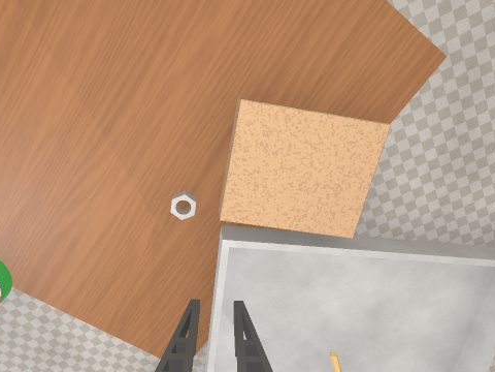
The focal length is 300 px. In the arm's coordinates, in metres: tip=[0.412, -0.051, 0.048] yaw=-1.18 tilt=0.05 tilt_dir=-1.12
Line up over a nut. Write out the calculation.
Nut: at (180, 212)
Going straight down, the gripper lands at: (213, 220)
Gap right in the image ≈ -0.027 m
Gap up in the image ≈ 0.010 m
Image right, in the arm's axes = (cos(yaw), sin(yaw)) = (cos(-1.18), sin(-1.18)) = (0.381, -0.925)
Image up, in the arm's axes = (-sin(yaw), cos(yaw)) = (0.925, 0.381)
Move = gap right × image right + gap up × image up = -0.027 × (0.381, -0.925) + 0.010 × (0.925, 0.381) = (-0.001, 0.029) m
Goal = tip + move = (0.412, -0.051) + (-0.001, 0.029) = (0.411, -0.022) m
Length of the move = √((-0.001)² + 0.029²) = 0.029 m
Already lined up (within 0.02 m)? 0.029 ≥ 0.02, so no
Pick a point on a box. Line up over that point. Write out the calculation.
Box: at (299, 168)
Going straight down, the gripper lands at: (213, 220)
Gap right in the image ≈ 0.061 m
Gap up in the image ≈ 0.053 m
Image right, in the arm's axes = (cos(yaw), sin(yaw)) = (cos(-1.18), sin(-1.18)) = (0.381, -0.925)
Image up, in the arm's axes = (-sin(yaw), cos(yaw)) = (0.925, 0.381)
Move = gap right × image right + gap up × image up = 0.061 × (0.381, -0.925) + 0.053 × (0.925, 0.381) = (0.072, -0.036) m
Goal = tip + move = (0.412, -0.051) + (0.072, -0.036) = (0.484, -0.087) m
Length of the move = √(0.072² + (-0.036)²) = 0.080 m
Already lined up (within 0.02 m)? 0.080 ≥ 0.02, so no
